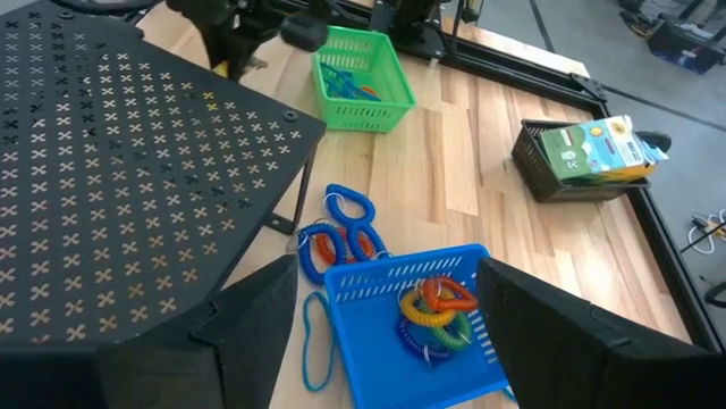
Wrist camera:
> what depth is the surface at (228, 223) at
0.19 metres
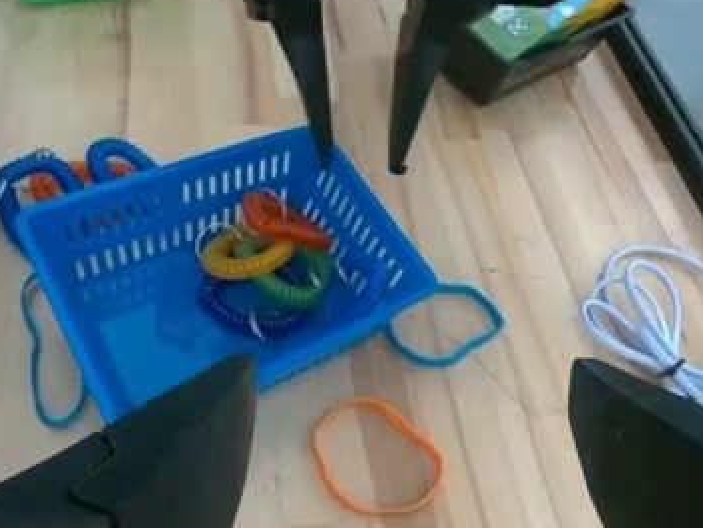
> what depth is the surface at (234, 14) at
0.46 metres
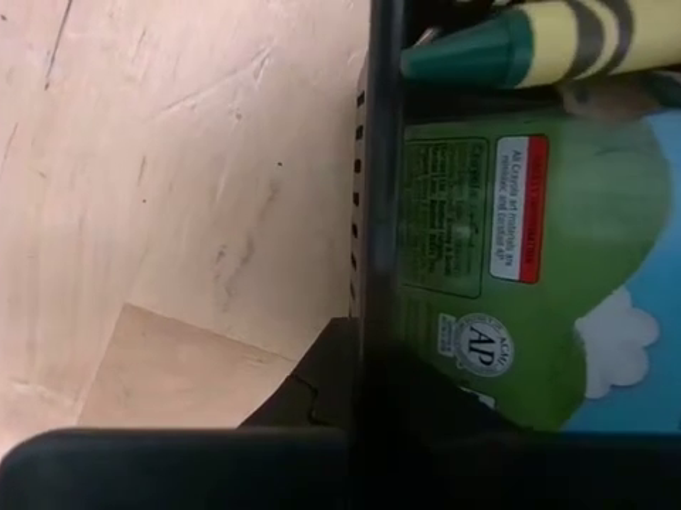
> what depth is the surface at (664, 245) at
0.07 metres
